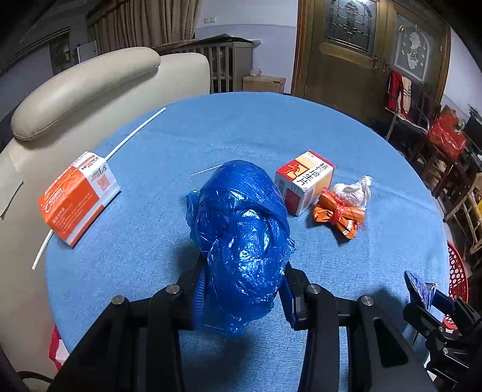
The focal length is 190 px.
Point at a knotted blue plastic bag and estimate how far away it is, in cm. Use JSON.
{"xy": [236, 219], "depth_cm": 9.5}
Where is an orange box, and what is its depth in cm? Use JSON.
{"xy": [86, 187], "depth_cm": 20.3}
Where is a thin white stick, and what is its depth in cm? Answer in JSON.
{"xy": [116, 149], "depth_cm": 35.5}
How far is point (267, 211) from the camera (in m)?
0.101
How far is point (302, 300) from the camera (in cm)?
7.2
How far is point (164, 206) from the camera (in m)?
0.248
